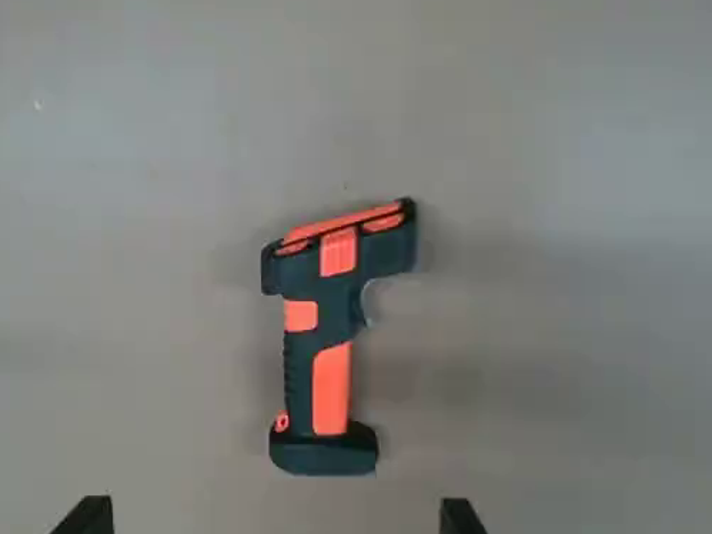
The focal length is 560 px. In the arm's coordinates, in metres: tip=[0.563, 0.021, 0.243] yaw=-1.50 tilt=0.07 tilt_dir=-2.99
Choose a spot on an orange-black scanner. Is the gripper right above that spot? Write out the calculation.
Orange-black scanner: at (328, 333)
Where the gripper would land: (299, 343)
Error right in the picture ~ 0.019 m
Error up in the picture ~ 0.007 m
Picture right, in the arm's axes = (cos(yaw), sin(yaw)) = (cos(-1.50), sin(-1.50)) = (0.071, -0.997)
Picture up, in the arm's axes = (-sin(yaw), cos(yaw)) = (0.997, 0.071)
Move = error right * picture right + error up * picture up = 0.019 * (0.071, -0.997) + 0.007 * (0.997, 0.071) = (0.008, -0.018) m
Goal = tip + move = (0.563, 0.021) + (0.008, -0.018) = (0.571, 0.003) m
Distance to move = sqrt(0.008**2 + (-0.018)**2) = 0.01970 m
Lined up (within 0.02 m)? 0.01970 < 0.02, so yes
